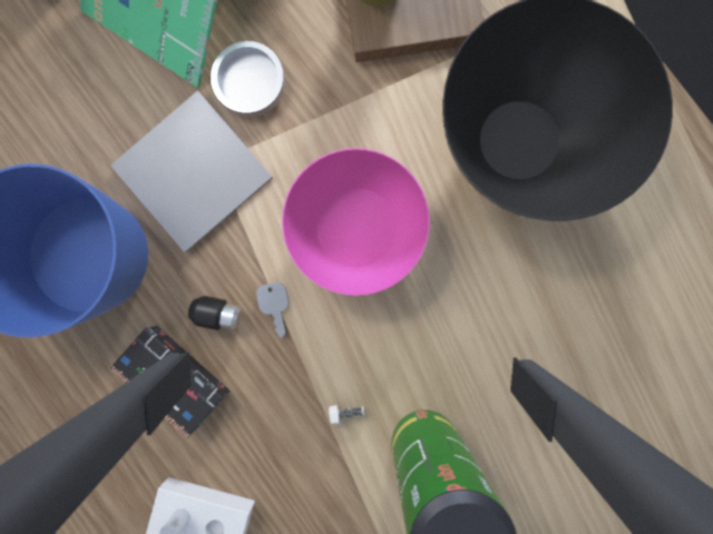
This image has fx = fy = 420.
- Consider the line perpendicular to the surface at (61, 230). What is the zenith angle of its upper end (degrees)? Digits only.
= 0
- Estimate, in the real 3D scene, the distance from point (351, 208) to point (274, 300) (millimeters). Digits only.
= 96
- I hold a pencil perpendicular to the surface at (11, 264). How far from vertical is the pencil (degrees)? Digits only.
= 79
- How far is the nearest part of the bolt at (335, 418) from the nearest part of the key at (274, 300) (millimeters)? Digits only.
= 66
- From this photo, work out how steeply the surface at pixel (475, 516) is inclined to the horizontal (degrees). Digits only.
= 0
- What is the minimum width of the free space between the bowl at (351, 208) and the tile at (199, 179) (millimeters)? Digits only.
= 37
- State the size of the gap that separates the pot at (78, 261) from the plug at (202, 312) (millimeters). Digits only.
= 46
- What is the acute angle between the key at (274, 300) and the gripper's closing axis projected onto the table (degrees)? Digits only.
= 76
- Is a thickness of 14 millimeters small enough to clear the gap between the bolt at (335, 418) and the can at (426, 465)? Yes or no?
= yes
